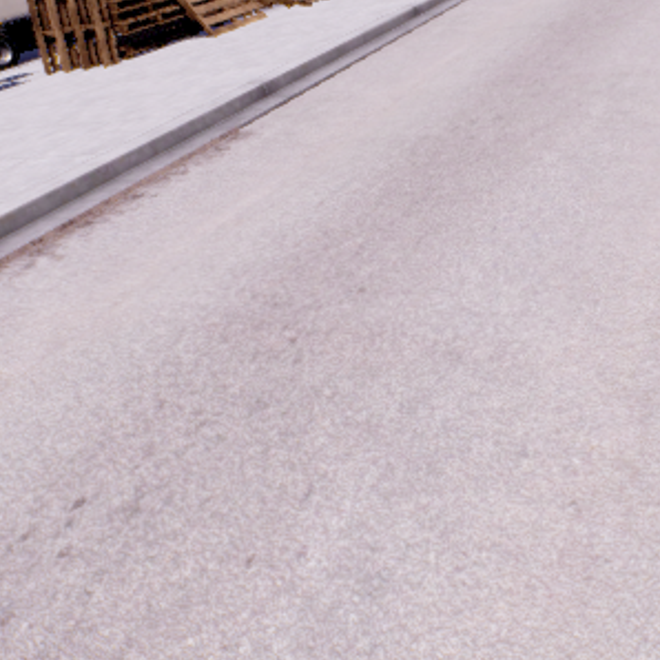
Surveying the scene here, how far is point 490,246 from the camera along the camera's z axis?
4573 mm

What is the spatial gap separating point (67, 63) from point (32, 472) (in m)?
13.6

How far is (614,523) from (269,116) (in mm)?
7669

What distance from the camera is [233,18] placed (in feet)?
52.8

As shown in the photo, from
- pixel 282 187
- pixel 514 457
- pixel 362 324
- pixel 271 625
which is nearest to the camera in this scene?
pixel 271 625

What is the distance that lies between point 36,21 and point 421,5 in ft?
26.6

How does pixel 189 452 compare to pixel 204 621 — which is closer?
pixel 204 621

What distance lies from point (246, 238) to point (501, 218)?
209cm

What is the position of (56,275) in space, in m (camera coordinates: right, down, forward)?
(-2.11, -0.51, 6.26)

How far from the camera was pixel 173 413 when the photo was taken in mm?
4082

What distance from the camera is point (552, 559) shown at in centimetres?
257

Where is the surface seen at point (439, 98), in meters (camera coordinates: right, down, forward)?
(1.28, -2.72, 7.93)

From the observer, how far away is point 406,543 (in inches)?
112

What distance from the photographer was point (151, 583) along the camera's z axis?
3.14m

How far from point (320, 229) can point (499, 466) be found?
304cm

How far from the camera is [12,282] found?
6.39m

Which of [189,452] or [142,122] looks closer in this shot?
[189,452]

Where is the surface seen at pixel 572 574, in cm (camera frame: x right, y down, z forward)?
(84, 82, 249)

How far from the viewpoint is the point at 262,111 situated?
363 inches

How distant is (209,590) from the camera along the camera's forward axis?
9.88ft

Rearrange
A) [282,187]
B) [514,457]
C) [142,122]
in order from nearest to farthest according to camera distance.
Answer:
[514,457], [282,187], [142,122]

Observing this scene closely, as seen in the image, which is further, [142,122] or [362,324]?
[142,122]

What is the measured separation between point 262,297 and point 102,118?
652cm
